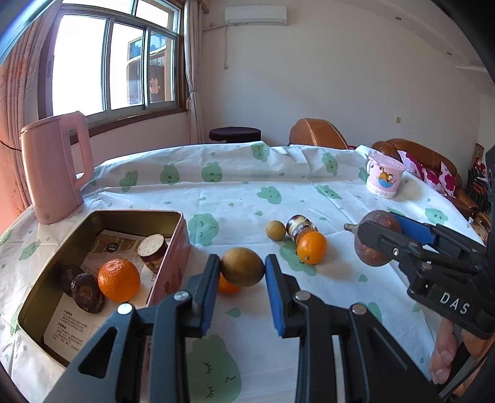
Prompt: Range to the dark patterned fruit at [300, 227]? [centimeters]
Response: About 22.1 centimeters

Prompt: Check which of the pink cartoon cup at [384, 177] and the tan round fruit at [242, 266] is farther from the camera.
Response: The pink cartoon cup

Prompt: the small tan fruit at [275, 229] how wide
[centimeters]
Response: About 2.7 centimeters

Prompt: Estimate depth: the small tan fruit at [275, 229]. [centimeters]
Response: About 23.6 centimeters

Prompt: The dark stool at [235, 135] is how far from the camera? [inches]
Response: About 76.0 inches

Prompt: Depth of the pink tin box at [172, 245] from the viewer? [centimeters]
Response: About 17.0 centimeters

